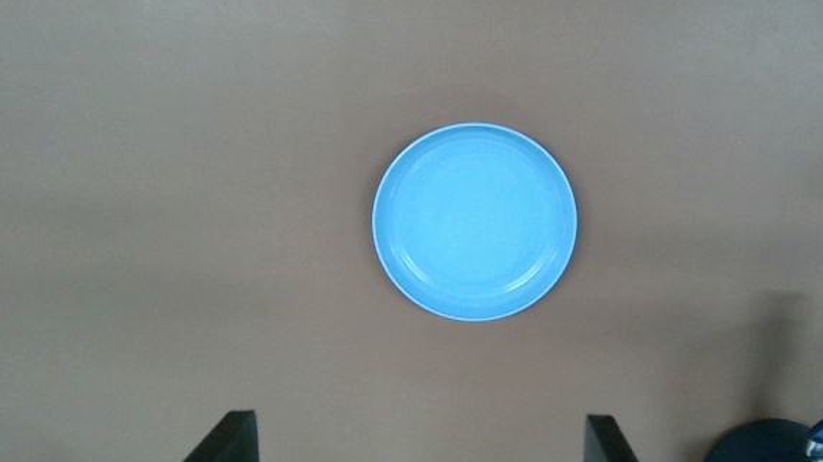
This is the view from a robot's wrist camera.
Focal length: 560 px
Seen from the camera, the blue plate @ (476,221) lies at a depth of 56 cm.
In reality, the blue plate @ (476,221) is 20 cm wide.
